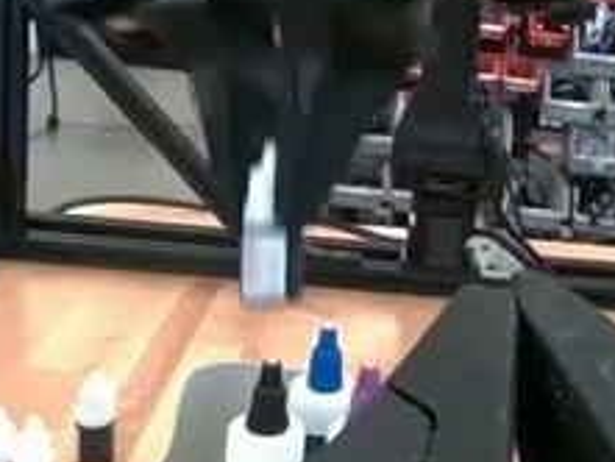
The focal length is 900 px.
Measured from the camera, the farther of the bottle at (265, 249) and pixel (460, 452) is the bottle at (265, 249).
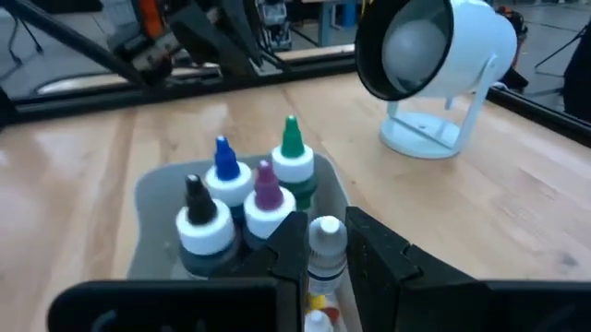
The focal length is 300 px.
Measured from the camera, the farther of the white-capped bottle at (324, 247) and pixel (157, 202) is pixel (157, 202).
